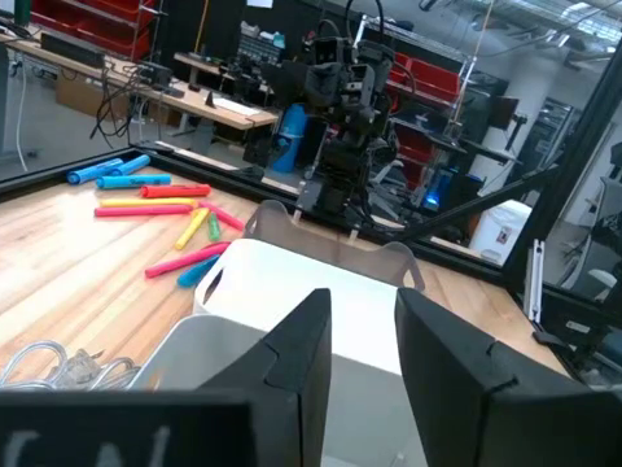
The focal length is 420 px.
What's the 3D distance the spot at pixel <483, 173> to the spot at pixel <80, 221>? ~402.0 centimeters.
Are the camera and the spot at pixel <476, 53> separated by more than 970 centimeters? Nope.
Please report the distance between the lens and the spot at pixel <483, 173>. ~397.3 centimeters.
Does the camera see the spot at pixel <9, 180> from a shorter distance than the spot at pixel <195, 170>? Yep.
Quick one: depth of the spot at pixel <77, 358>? ~29.7 centimeters.
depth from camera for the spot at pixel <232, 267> ~35.9 centimeters.
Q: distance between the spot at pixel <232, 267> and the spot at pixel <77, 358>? ~12.9 centimeters.
